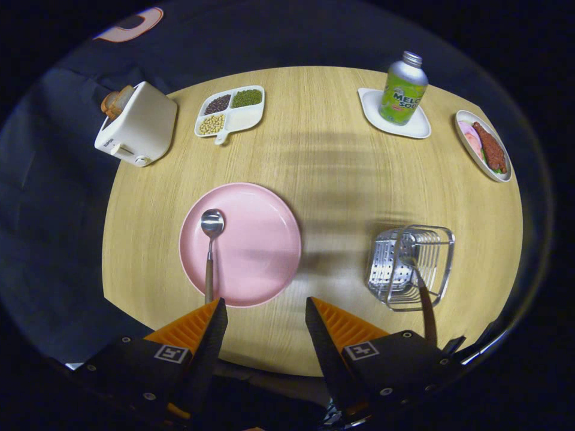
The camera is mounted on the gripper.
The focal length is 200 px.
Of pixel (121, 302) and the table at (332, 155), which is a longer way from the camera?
Pixel (121, 302), it's more distant.
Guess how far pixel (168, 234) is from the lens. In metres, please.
0.337 m.
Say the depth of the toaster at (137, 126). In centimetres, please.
I'd say 25.5 cm.
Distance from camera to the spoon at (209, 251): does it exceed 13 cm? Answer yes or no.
Yes
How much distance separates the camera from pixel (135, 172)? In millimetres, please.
Roughly 394 mm from the viewpoint.
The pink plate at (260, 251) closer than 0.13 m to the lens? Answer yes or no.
No
